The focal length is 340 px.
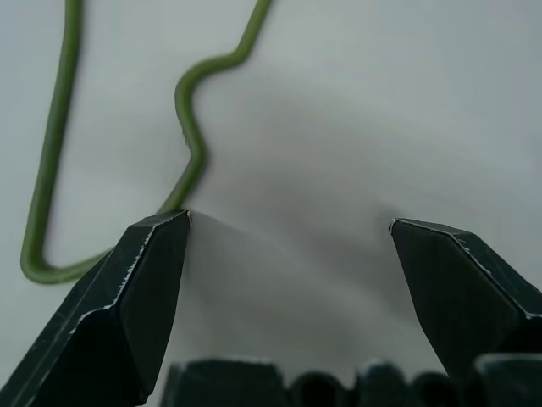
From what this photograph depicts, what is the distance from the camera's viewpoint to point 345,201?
4.48 inches

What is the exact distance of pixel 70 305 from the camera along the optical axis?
0.057 m

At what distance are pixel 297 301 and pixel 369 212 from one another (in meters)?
0.038

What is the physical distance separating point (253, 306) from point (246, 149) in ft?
0.166

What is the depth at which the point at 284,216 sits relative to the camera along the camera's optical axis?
0.111 metres

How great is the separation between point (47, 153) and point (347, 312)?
0.106 m

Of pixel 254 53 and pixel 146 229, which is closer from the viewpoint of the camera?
pixel 146 229

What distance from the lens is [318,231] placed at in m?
0.111

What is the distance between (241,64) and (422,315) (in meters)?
0.096

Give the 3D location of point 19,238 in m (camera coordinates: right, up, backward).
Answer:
(-0.073, -0.011, -0.098)

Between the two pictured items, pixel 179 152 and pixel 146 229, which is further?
pixel 179 152

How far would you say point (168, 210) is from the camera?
4.14 inches

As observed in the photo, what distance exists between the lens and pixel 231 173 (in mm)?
110

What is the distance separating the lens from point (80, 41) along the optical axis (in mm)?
112

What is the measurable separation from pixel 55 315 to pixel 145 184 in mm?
56

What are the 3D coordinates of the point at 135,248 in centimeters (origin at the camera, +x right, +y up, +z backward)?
(-2.6, -0.9, -6.8)

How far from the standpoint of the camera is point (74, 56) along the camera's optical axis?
10.9 cm

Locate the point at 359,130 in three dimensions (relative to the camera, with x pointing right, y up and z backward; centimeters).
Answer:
(3.3, 2.6, -11.9)

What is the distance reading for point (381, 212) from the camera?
4.50 inches
